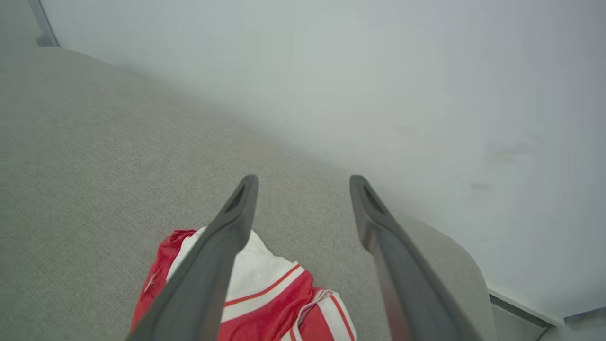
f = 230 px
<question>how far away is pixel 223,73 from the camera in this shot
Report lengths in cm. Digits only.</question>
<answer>60.6</answer>
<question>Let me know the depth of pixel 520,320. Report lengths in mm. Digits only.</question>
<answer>703</answer>
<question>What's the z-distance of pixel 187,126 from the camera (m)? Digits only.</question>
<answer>0.438</answer>
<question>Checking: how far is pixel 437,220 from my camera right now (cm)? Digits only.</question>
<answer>61.0</answer>
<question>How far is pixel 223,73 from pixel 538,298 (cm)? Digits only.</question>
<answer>110.9</answer>
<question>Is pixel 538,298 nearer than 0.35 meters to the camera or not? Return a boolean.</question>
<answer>False</answer>
